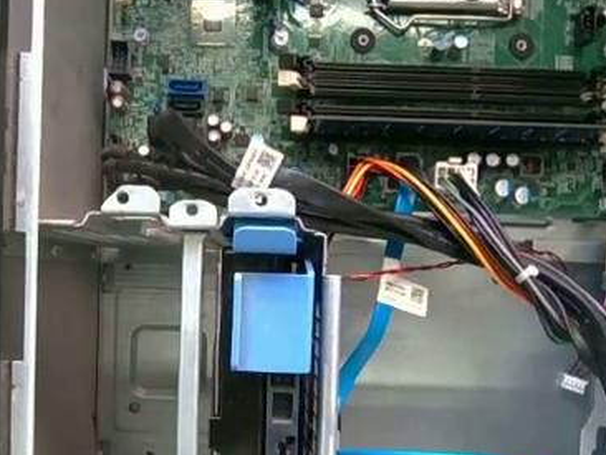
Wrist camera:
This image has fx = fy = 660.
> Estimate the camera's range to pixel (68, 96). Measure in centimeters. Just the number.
25.2
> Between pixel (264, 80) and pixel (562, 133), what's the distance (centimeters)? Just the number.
13.5
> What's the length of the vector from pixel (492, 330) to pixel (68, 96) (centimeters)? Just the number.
22.6
